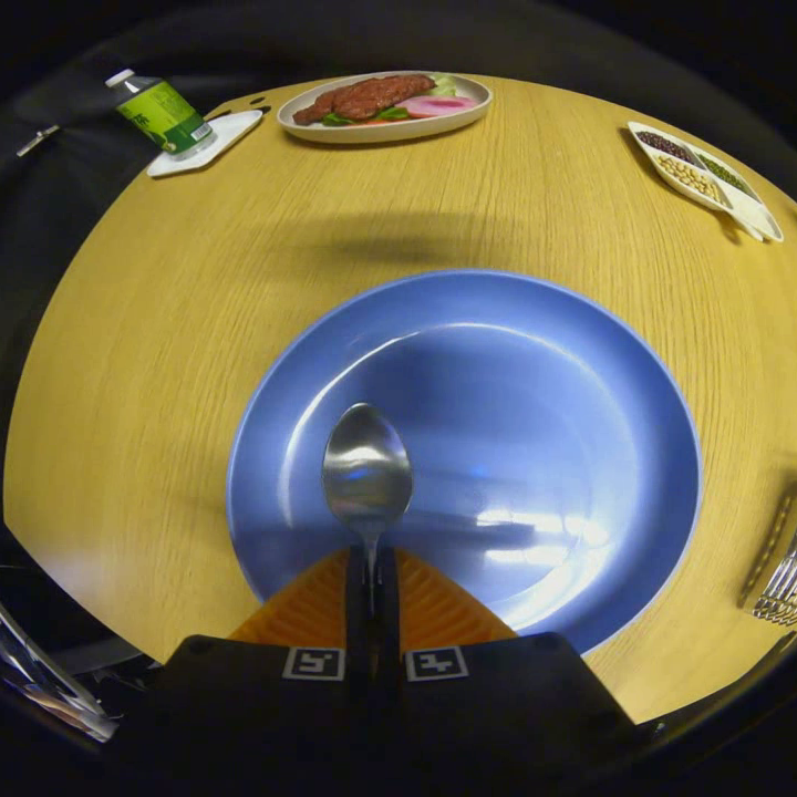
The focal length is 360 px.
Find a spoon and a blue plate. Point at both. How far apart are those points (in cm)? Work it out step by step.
Spoon: at (364, 455), depth: about 15.7 cm
Blue plate: at (523, 389), depth: about 15.8 cm
Gap in the image plane: about 8.0 cm
Depth gap = 15.8 - 15.7 = 0.1 cm
Straight-line distance = sqrt(gap in the image plane^2 + depth gap^2) = sqrt(8.0^2 + 0.1^2) = 8.0 cm
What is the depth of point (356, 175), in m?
0.219
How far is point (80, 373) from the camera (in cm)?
24.7
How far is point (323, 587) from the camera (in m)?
0.107
